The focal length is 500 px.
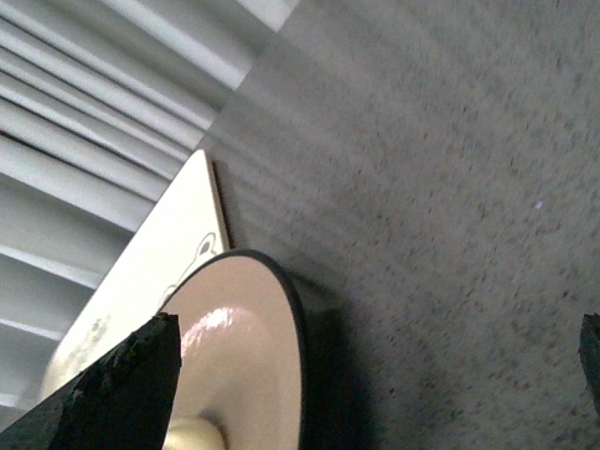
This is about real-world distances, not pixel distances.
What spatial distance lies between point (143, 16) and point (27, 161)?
225 millimetres

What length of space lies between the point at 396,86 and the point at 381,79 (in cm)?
2.1

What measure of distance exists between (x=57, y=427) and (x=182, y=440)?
18.8 centimetres

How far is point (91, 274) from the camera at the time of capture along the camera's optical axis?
2.292 ft

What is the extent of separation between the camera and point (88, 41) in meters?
0.56

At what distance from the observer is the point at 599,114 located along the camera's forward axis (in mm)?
182

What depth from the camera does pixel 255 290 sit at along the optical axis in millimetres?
259

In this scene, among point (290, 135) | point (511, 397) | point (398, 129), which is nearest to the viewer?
point (511, 397)

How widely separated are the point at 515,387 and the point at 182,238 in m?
0.40

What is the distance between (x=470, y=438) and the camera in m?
0.17

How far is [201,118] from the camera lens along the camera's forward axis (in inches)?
24.49

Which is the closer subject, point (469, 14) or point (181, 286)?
point (469, 14)

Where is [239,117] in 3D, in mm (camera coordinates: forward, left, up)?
(540, 65, 117)

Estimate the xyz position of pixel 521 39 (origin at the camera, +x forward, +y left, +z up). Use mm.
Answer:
(234, -108, 91)

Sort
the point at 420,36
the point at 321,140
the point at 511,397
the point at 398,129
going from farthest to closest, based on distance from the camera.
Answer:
the point at 321,140 > the point at 420,36 > the point at 398,129 > the point at 511,397

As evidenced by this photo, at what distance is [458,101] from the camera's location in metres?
0.25

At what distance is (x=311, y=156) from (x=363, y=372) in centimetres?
18.0

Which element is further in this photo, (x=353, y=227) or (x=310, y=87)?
(x=310, y=87)

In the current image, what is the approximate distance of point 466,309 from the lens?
0.20 meters

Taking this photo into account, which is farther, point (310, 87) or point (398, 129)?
point (310, 87)

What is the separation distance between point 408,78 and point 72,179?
488mm

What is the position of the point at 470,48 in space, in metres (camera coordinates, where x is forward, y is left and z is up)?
(0.263, -0.093, 0.096)

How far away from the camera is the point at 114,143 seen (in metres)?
0.62
